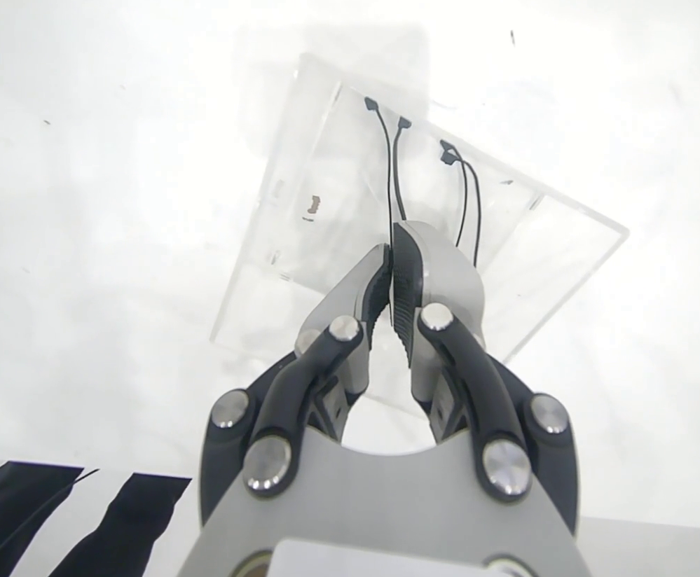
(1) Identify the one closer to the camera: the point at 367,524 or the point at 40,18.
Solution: The point at 367,524
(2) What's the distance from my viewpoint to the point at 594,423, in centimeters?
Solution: ~17.2 cm
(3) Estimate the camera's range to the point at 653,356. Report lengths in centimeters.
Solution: ~14.1 cm
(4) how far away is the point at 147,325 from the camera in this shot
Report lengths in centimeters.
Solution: ~17.0 cm
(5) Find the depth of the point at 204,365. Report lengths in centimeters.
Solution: ~18.2 cm
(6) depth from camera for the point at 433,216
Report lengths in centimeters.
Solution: ~11.7 cm
